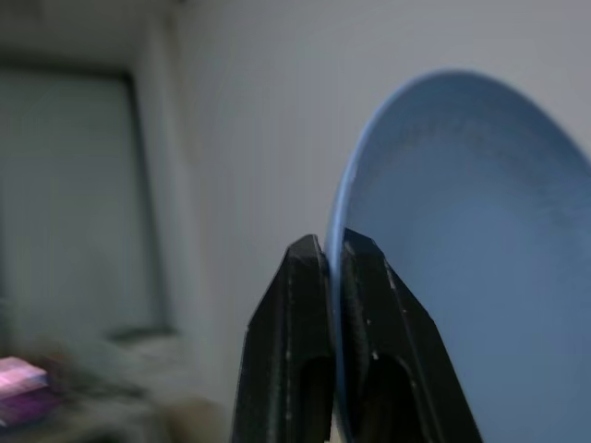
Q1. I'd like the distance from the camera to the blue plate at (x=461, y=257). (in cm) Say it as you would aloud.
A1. fourteen centimetres

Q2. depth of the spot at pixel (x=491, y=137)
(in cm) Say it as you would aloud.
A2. sixteen centimetres

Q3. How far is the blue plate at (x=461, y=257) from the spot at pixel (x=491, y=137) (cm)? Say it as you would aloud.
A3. six centimetres

